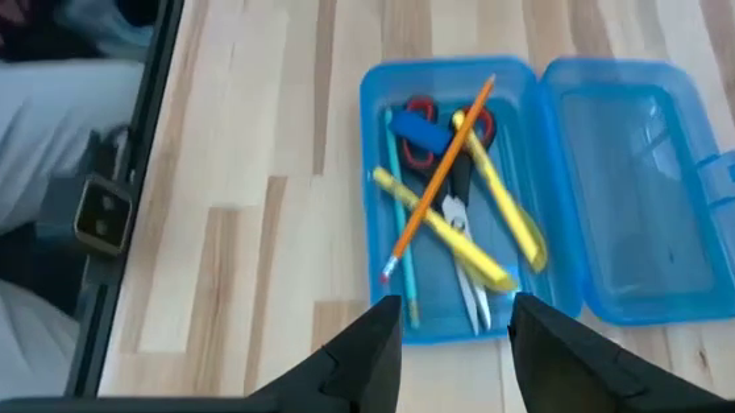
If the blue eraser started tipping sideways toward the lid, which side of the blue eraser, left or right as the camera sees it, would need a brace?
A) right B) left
A
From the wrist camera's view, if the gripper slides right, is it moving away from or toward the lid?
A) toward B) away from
A
